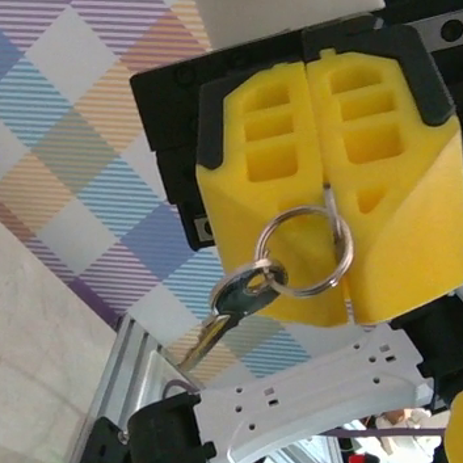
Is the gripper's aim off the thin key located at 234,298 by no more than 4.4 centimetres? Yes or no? yes
